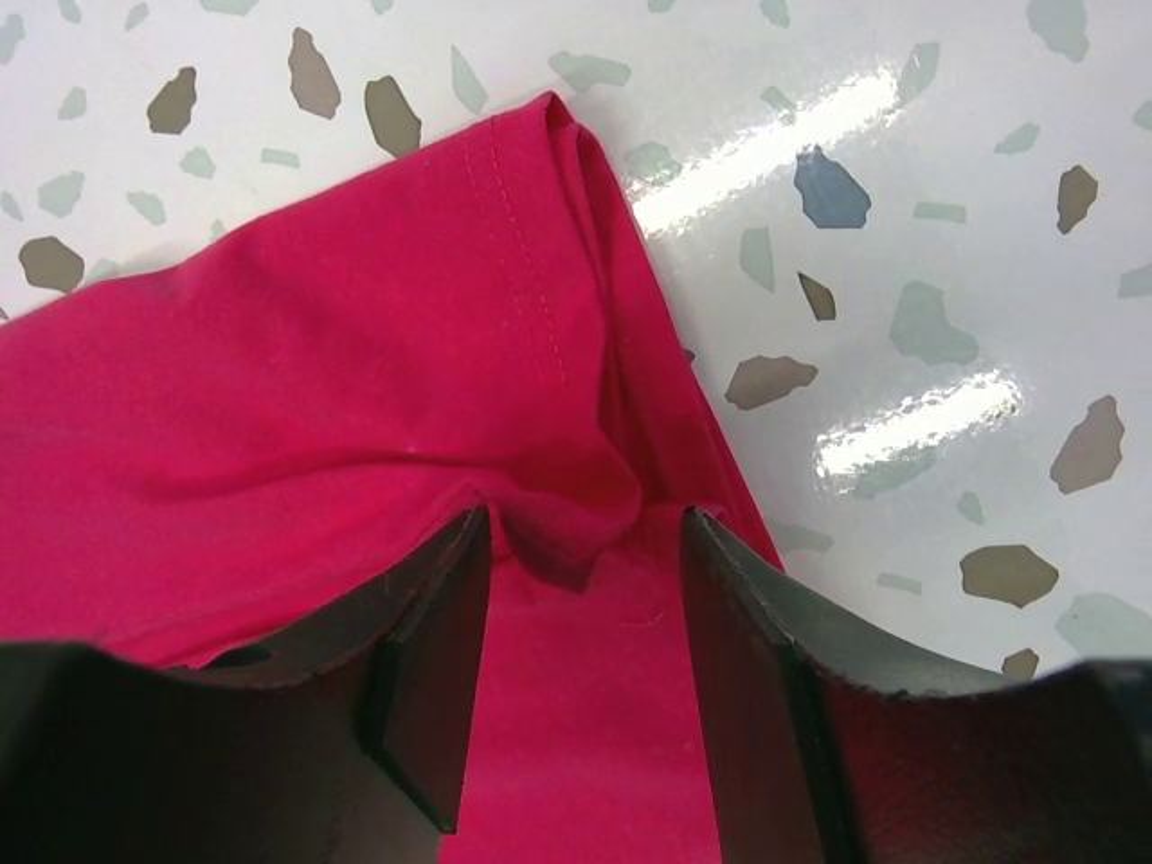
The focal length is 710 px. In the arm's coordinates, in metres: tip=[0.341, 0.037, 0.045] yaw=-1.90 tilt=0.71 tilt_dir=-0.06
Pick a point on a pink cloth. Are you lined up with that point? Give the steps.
Pink cloth: pixel (242, 427)
Where the gripper would land if it went straight down: (609, 495)
Gap right in the image ≈ -0.096 m
Gap up in the image ≈ 0.015 m
Image right, in the arm's axes = (cos(yaw), sin(yaw)) = (cos(-1.90), sin(-1.90)) = (-0.323, -0.946)
Image up, in the arm's axes = (-sin(yaw), cos(yaw)) = (0.946, -0.323)
Move = gap right · image right + gap up · image up = -0.096 · (-0.323, -0.946) + 0.015 · (0.946, -0.323) = (0.045, 0.086) m
Target = tip + move = (0.341, 0.037) + (0.045, 0.086) = (0.386, 0.123) m
Distance to move = √(0.045² + 0.086²) = 0.097 m
Lined up (within 0.02 m)? 0.097 ≥ 0.02, so no
